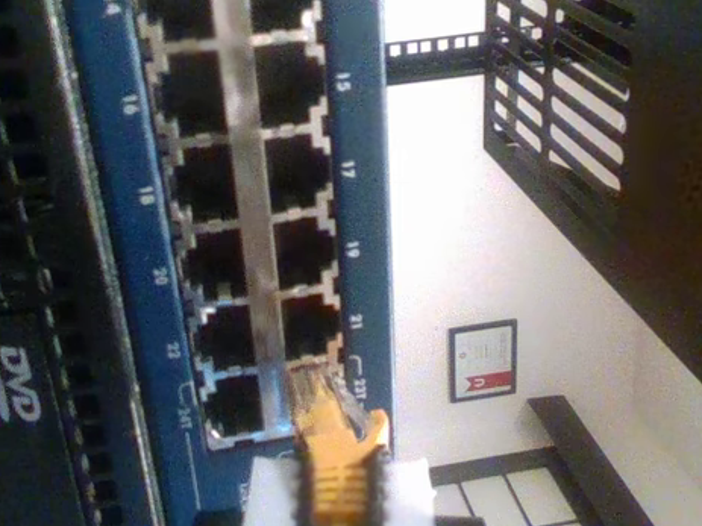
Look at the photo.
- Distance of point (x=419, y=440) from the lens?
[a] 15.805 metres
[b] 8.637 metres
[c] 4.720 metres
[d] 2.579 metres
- c
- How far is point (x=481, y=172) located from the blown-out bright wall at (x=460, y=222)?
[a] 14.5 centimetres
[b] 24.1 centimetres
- b
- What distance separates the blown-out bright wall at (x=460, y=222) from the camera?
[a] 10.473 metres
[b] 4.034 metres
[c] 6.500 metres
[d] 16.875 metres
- b
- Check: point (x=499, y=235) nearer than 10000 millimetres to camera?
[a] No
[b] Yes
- b
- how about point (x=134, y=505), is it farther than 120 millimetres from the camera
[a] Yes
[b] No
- a
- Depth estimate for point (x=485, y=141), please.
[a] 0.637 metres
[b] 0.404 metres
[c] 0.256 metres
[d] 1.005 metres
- a
